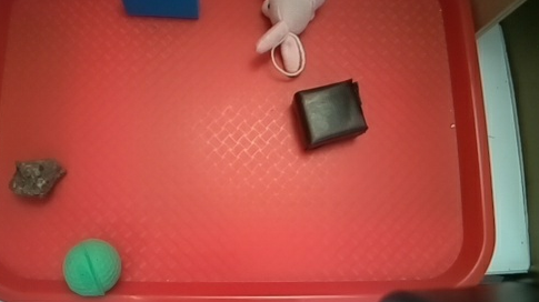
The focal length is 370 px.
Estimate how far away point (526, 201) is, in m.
0.311
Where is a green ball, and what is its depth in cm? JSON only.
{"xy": [92, 267], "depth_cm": 25.5}
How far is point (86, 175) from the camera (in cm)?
29.3
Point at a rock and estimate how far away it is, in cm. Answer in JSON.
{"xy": [36, 178], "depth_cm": 27.6}
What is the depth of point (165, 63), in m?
0.303
